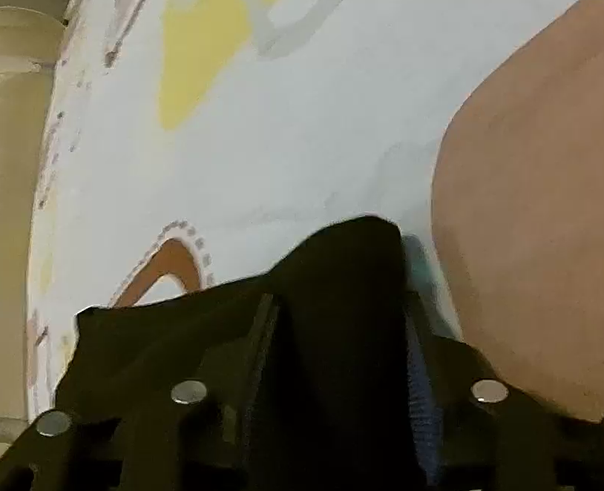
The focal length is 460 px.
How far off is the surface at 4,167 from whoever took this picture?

1.234 m

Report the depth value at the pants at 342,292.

0.113 m

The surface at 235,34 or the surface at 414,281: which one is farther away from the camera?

the surface at 235,34

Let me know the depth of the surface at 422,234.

0.120 m

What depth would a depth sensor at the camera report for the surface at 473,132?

0.109 m

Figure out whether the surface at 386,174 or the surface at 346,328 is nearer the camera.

the surface at 346,328

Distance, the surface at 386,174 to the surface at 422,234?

0.023 m

